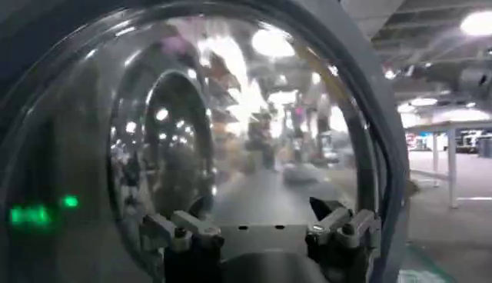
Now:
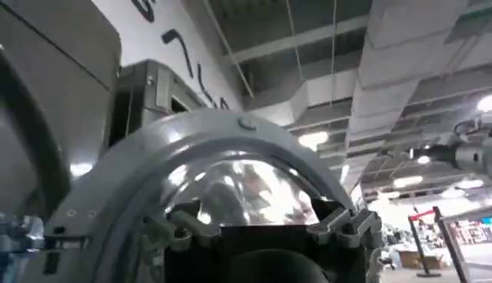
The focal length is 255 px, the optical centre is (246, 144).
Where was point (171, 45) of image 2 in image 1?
out of view
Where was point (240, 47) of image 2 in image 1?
out of view
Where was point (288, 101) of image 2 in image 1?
out of view
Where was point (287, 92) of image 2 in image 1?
out of view
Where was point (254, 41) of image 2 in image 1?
out of view
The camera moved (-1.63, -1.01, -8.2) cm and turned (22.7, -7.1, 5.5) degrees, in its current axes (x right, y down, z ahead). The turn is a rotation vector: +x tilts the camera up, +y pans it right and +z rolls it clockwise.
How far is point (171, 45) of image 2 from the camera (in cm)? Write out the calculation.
In image 1: out of view, so can't triangulate
Depth by eye ≈ 265.2 cm
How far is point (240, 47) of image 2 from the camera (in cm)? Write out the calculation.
In image 1: out of view, so can't triangulate
Depth by eye ≈ 460.7 cm
